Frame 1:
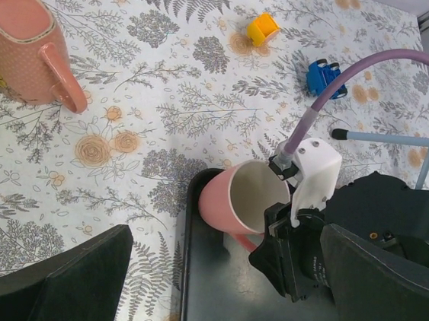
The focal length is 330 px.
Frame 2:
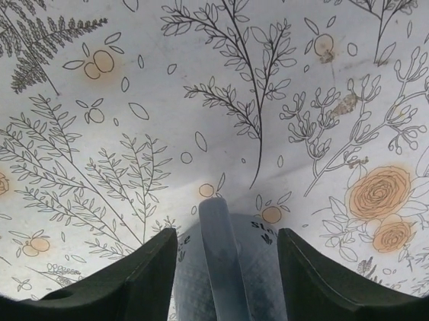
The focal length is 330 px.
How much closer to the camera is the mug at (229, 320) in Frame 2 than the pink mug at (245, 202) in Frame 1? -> 30.0 cm
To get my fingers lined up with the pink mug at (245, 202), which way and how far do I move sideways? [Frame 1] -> 1.7 cm to the right
